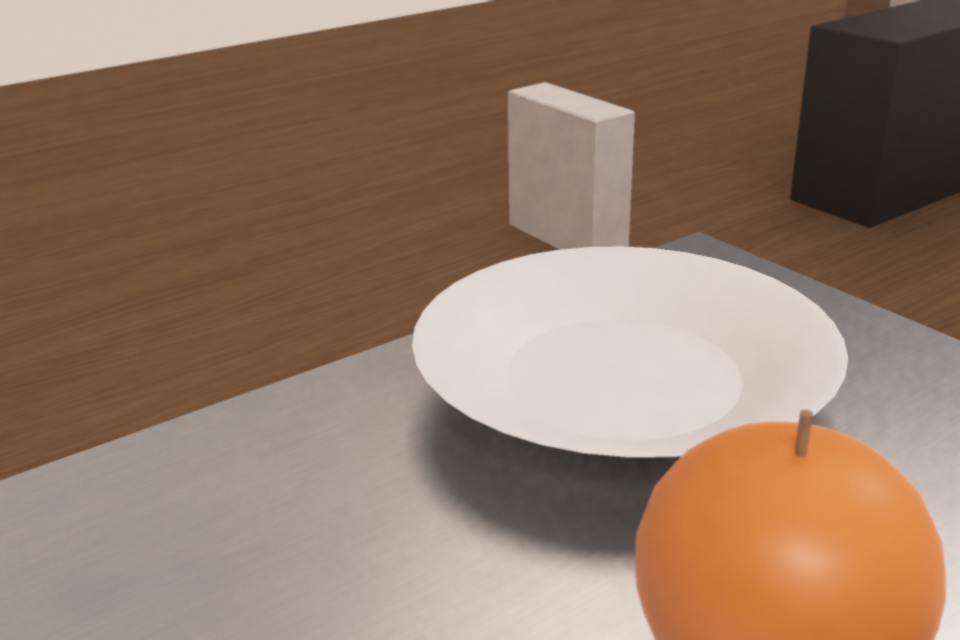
Please report the distance between the lens and the plate at column 627, row 349.
(A) 172 millimeters (B) 806 millimeters (C) 373 millimeters
Answer:
C
Is the camera more than 500 millimeters away from the spot at pixel column 814, row 431?
(A) No (B) Yes
Answer:
A
Straight-line distance, the spot at pixel column 883, row 497 to the plate at column 627, row 349?
(A) 598 millimeters (B) 165 millimeters (C) 314 millimeters (D) 1140 millimeters
Answer:
B
From the camera's viewpoint, is the spot at pixel column 883, row 497 closer in than the spot at pixel column 745, row 351?
(A) Yes (B) No
Answer:
A
Which of the two, the spot at pixel column 952, row 569 or the spot at pixel column 523, row 247, is further from the camera?
(A) the spot at pixel column 952, row 569 (B) the spot at pixel column 523, row 247
Answer:
B
I want to know how far the spot at pixel column 745, row 351 is from the spot at pixel column 952, row 569.
(A) 108 millimeters (B) 165 millimeters
Answer:
A
